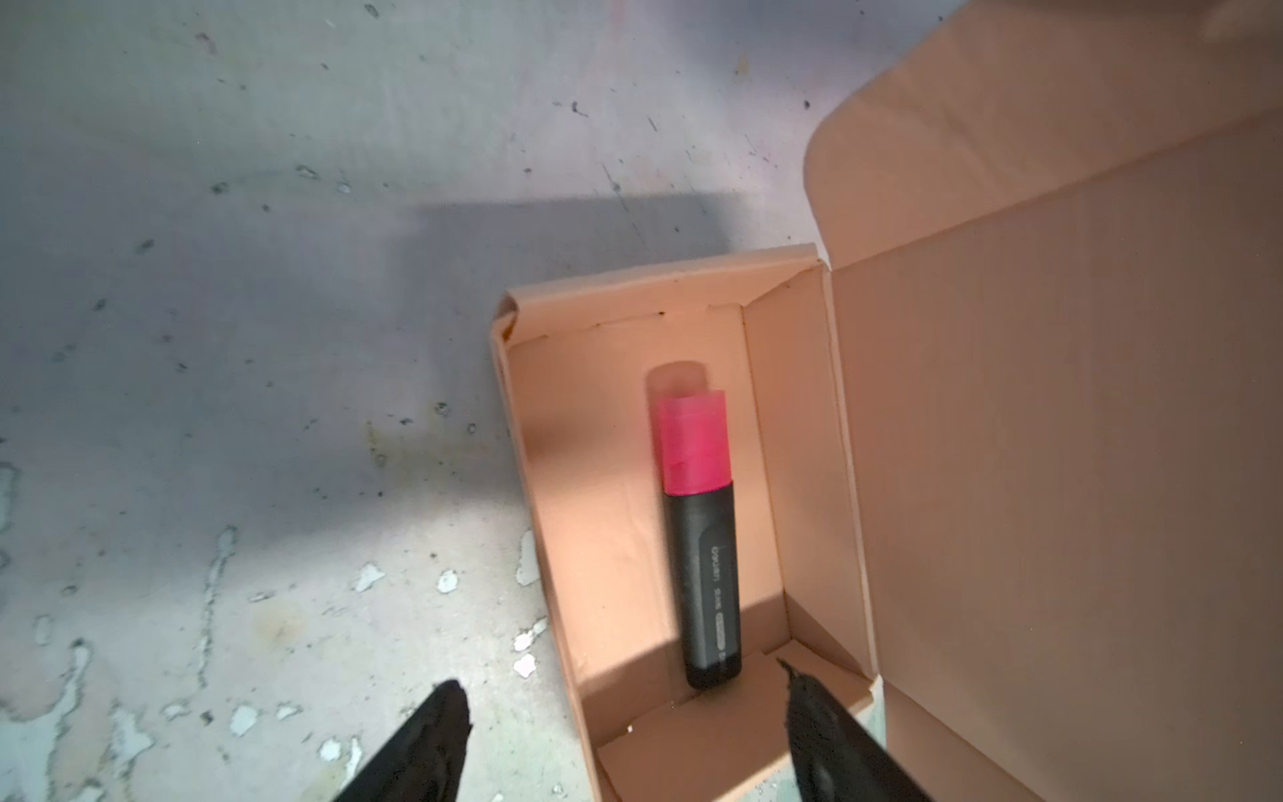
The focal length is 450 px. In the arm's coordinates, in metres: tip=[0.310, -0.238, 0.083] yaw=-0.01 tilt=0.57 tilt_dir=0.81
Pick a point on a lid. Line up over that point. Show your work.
Lid: at (1004, 174)
Spot straight below the gripper: (549, 570)
Offset right in the picture ≈ 0.069 m
Offset up in the picture ≈ 0.097 m
Picture right, in the arm's axes = (cos(yaw), sin(yaw)) = (cos(-0.01), sin(-0.01)) = (1.000, -0.010)
Picture up, in the arm's axes = (-sin(yaw), cos(yaw)) = (0.010, 1.000)
Move = offset right × picture right + offset up × picture up = 0.069 × (1.000, -0.010) + 0.097 × (0.010, 1.000) = (0.070, 0.096) m
New position = tip + move = (0.310, -0.238) + (0.070, 0.096) = (0.380, -0.142) m
Length of the move = √(0.070² + 0.096²) = 0.119 m
Lined up to begin with (within 0.02 m)? 0.119 ≥ 0.02, so no
